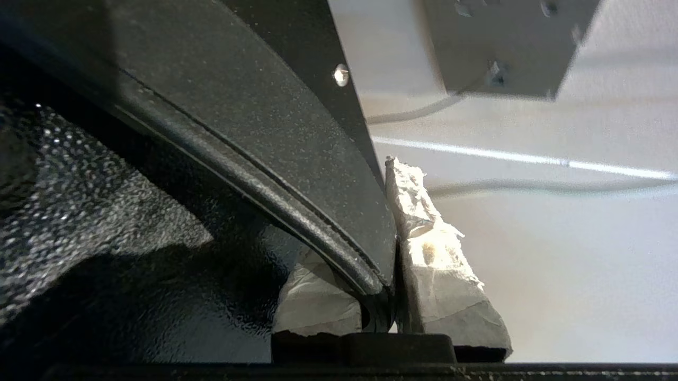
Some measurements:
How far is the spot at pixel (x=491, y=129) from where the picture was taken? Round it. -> Depth: 0.39 metres.
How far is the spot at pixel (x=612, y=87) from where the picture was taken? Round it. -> Depth: 0.26 metres.
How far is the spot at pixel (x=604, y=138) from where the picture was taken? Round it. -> Depth: 0.35 metres.
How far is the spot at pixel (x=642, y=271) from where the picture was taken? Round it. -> Depth: 0.43 metres.
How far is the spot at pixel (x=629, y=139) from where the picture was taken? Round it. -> Depth: 0.34 metres.
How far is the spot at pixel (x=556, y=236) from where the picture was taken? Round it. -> Depth: 0.47 metres.
